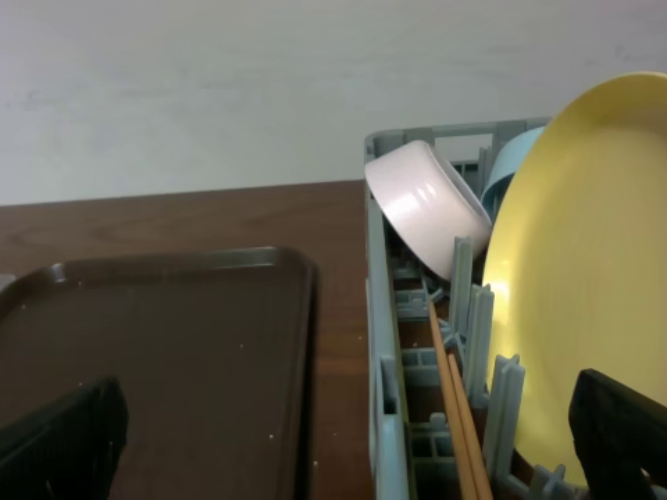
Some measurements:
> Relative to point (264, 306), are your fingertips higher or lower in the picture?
Lower
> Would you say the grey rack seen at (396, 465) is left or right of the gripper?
Right
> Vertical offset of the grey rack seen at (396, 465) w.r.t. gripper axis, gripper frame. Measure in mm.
Down by 61 millimeters
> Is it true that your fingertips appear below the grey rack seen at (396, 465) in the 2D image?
No
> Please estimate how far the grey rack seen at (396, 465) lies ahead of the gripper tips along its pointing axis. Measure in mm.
Around 37 millimeters
